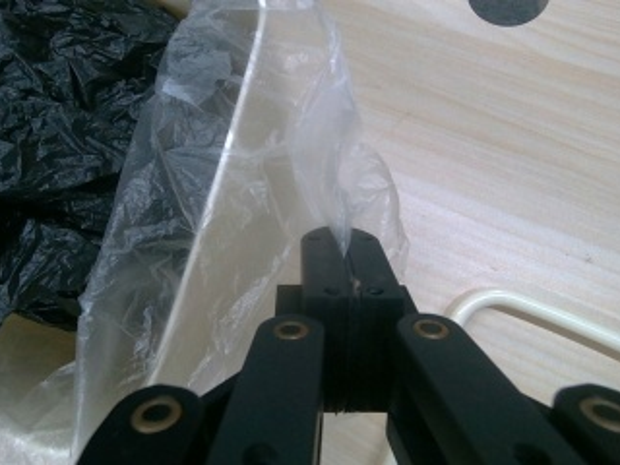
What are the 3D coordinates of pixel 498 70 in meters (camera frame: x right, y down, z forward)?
(0.117, -0.100, 0.263)

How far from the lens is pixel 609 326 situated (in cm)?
23.3

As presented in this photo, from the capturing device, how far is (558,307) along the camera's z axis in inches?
9.35

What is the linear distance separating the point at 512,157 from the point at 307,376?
23.8 cm

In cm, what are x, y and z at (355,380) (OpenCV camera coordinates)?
(0.9, 2.8, 8.0)

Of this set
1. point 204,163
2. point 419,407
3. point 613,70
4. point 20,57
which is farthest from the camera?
point 613,70

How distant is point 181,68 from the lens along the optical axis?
0.117 m

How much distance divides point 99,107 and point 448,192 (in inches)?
7.64

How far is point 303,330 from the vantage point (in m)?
0.071

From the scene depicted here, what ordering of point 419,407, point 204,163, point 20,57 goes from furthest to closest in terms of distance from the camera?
point 20,57 → point 204,163 → point 419,407

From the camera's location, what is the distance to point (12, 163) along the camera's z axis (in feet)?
0.402

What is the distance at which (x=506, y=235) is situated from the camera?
247 millimetres

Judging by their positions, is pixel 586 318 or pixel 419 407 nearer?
pixel 419 407

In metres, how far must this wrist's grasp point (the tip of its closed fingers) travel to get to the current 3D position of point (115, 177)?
0.073

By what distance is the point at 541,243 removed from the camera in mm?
244

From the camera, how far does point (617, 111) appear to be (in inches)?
9.90

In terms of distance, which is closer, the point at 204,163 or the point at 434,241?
the point at 204,163

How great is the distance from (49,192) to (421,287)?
194 millimetres

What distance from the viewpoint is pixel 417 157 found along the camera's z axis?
0.260m

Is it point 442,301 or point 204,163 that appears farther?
point 442,301

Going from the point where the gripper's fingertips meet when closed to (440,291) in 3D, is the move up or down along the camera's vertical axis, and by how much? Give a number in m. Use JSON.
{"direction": "down", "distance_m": 0.028}

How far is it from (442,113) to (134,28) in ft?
0.612

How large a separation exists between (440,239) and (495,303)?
0.153 ft

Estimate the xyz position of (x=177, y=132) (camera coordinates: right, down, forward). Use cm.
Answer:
(-3.5, -2.7, 11.1)

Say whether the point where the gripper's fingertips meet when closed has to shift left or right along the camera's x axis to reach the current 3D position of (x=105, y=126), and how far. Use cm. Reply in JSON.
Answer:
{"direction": "left", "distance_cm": 7.0}

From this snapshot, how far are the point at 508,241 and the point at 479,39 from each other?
129mm

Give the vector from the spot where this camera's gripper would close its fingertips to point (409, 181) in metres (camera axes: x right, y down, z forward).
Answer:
(0.055, -0.038, 0.146)
